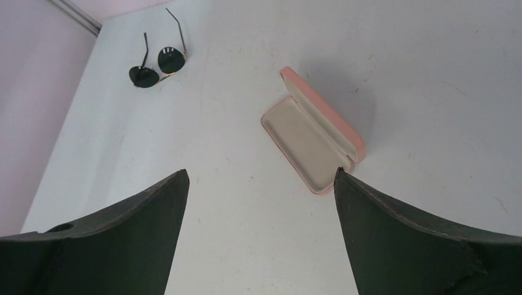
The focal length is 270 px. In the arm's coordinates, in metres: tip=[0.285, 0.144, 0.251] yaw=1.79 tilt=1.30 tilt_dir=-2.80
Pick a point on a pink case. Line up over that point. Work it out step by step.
Pink case: pixel (321, 145)
Where the gripper would land: (333, 221)
Gap right in the picture ≈ -0.007 m
Gap up in the picture ≈ 0.110 m
Picture right, in the arm's axes = (cos(yaw), sin(yaw)) = (cos(1.79), sin(1.79)) = (-0.217, 0.976)
Picture up, in the arm's axes = (-sin(yaw), cos(yaw)) = (-0.976, -0.217)
Move = gap right × picture right + gap up × picture up = -0.007 × (-0.217, 0.976) + 0.110 × (-0.976, -0.217) = (-0.106, -0.031) m
Target = tip + move = (0.285, 0.144) + (-0.106, -0.031) = (0.179, 0.113) m
Length of the move = √((-0.106)² + (-0.031)²) = 0.110 m
Lined up before the move (within 0.02 m)? 0.110 ≥ 0.02, so no
